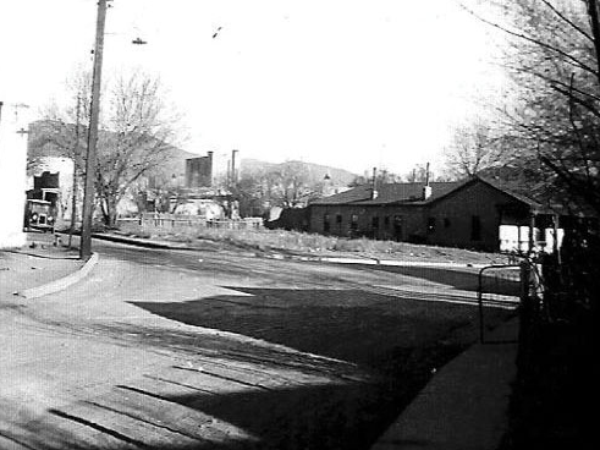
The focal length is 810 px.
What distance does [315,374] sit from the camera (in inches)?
344

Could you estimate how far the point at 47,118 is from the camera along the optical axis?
4899 centimetres

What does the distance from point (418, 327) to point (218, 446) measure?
832 centimetres

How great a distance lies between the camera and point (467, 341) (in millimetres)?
12170

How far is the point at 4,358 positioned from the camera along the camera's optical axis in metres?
8.52

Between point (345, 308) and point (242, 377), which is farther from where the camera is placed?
point (345, 308)

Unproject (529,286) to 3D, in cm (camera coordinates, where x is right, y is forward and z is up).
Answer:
(259, 925, -70)

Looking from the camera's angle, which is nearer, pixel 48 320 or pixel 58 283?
pixel 48 320

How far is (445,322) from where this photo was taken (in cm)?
1457

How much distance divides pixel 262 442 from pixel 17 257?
16.8m

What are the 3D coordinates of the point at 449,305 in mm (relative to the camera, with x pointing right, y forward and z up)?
(3256, 17854, -1749)

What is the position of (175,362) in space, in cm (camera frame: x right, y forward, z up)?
(-136, 882, -150)

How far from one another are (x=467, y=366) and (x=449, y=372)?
484 mm

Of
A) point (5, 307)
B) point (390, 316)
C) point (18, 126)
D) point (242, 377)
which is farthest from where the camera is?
point (18, 126)

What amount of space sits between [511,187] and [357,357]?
299 cm

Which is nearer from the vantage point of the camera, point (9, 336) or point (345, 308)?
point (9, 336)

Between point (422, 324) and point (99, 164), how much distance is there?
1568 inches

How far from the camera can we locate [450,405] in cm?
739

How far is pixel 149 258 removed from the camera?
26.0 meters

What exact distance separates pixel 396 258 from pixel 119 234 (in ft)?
55.2

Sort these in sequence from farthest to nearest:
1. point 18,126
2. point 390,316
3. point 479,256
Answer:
point 479,256 > point 18,126 > point 390,316

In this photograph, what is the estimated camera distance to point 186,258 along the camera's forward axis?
2749cm

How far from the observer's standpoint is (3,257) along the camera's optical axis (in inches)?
817
